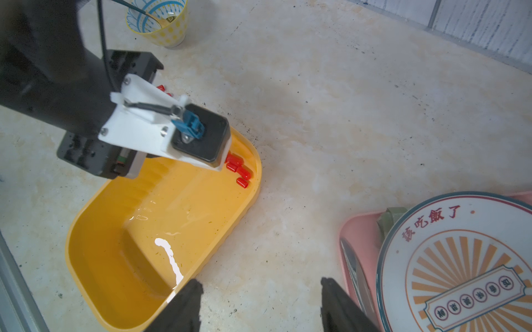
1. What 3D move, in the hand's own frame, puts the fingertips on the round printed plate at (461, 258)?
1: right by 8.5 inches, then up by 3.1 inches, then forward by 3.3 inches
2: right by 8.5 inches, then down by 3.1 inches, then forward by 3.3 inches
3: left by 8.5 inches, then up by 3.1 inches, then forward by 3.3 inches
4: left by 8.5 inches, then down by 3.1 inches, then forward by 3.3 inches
2: right by 8.5 inches, then down by 3.1 inches, then forward by 3.3 inches
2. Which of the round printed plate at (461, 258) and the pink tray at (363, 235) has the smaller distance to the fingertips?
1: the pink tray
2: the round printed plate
1: the pink tray
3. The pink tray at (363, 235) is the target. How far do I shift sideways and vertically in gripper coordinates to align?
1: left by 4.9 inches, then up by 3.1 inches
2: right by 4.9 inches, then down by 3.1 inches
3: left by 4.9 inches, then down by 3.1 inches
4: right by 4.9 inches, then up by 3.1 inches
2: right by 4.9 inches, then down by 3.1 inches
